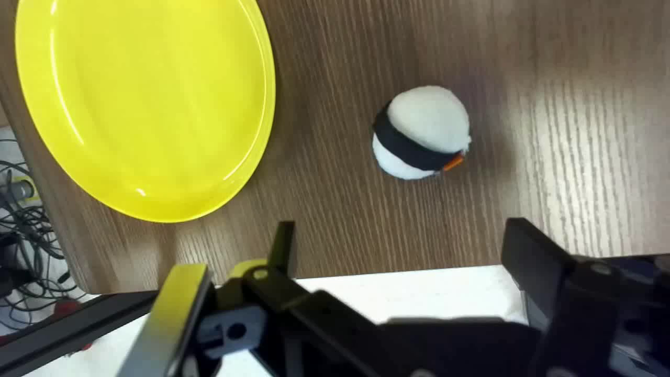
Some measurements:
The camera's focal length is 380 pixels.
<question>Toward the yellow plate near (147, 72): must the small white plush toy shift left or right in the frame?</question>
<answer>left</answer>
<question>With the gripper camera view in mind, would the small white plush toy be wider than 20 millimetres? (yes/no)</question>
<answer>yes</answer>
